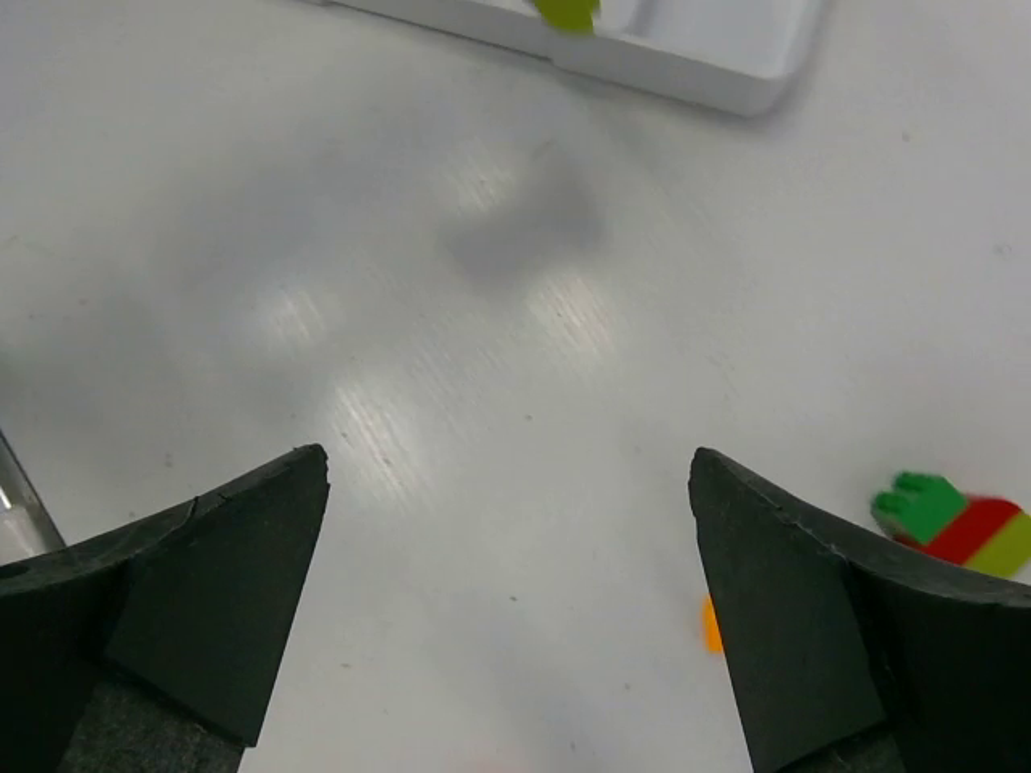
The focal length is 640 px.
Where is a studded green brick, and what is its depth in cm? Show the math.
Location: (922, 506)
Endpoints: (894, 480), (942, 531)
Size in the image = sqrt((942 - 894)^2 + (531 - 480)^2) = 70 px
True size: about 3.6 cm
Distance = focal length * true size / size in the image = 640 * 3.6 / 70 = 32.9 cm
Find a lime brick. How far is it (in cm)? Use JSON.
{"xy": [1004, 554], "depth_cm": 30.7}
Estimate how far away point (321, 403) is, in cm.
37.8
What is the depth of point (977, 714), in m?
0.057
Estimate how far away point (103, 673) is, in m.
0.073
